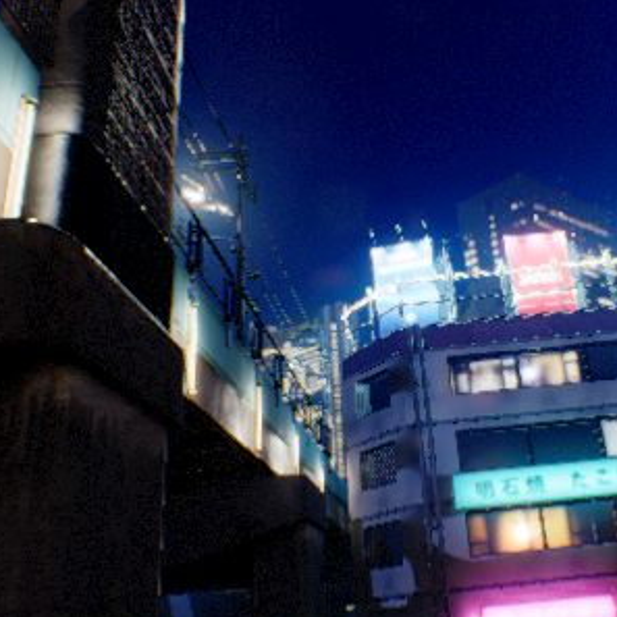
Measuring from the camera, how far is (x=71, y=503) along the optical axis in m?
7.26

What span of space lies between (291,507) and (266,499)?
0.78 metres

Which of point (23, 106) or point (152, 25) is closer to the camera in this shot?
point (23, 106)

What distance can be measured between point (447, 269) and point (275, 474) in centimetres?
1225

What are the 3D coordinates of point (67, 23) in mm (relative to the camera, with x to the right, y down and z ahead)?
(-3057, -3711, 9719)

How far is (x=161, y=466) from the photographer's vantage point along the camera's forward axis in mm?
9597

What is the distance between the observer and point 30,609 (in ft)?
21.3

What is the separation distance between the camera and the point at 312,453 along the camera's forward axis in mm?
25982

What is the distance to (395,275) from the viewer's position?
96.3 feet

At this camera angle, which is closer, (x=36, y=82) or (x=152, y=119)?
(x=36, y=82)

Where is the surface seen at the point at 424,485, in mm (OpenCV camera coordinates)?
(4307, 6465, 23368)

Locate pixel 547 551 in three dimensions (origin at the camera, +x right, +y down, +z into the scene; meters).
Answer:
(8.45, 8.62, 21.87)

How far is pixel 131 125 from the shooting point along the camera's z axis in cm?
1029

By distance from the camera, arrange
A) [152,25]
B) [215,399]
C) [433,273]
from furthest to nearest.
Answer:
1. [433,273]
2. [215,399]
3. [152,25]

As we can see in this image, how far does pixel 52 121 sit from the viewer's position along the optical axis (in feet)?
29.6

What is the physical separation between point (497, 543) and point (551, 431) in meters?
4.76

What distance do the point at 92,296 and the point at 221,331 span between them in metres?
7.75

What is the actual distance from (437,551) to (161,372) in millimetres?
16389

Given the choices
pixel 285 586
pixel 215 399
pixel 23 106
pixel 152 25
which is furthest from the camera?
pixel 285 586

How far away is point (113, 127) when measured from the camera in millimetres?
9641

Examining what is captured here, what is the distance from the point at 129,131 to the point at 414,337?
58.6 ft

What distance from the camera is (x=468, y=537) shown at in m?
22.7

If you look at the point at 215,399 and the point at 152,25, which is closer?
the point at 152,25
